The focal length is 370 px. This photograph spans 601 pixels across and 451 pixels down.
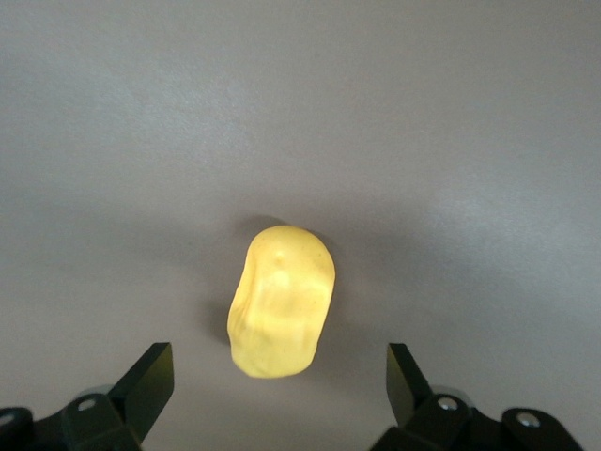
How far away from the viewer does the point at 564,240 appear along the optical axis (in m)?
0.231

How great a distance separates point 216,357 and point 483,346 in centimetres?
17.7

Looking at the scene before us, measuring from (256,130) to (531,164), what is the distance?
0.170m

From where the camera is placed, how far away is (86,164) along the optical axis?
21.7cm

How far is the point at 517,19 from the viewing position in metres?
0.211

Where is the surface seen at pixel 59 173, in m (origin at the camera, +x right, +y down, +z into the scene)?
(-0.147, -0.034, 0.218)

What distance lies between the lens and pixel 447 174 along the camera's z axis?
0.223 m

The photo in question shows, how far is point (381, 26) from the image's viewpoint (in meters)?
0.209

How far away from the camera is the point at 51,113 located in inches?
8.37

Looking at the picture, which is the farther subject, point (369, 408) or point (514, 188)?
point (369, 408)

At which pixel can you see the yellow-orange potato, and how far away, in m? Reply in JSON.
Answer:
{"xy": [281, 301], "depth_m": 0.175}

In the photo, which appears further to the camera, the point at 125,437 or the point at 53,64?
the point at 53,64

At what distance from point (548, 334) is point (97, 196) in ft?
0.997

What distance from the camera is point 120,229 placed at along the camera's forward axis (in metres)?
0.224

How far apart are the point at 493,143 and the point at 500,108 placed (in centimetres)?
2.1

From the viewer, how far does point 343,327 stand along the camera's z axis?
0.775 feet

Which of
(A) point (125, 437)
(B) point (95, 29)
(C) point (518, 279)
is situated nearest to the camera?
(A) point (125, 437)

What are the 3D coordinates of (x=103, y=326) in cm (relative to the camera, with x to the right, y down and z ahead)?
(-12.9, 6.2, 23.3)
